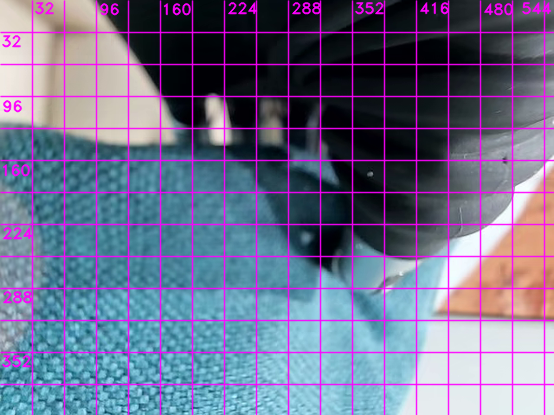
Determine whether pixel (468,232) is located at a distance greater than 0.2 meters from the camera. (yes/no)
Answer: no
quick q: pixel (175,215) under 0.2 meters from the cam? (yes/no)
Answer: yes
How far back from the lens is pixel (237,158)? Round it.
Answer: 0.08 meters
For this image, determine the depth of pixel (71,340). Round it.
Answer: 0.07 meters
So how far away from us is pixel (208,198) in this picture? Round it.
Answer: 0.08 meters
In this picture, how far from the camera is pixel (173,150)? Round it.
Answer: 0.08 meters
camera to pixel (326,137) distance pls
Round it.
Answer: 0.07 meters
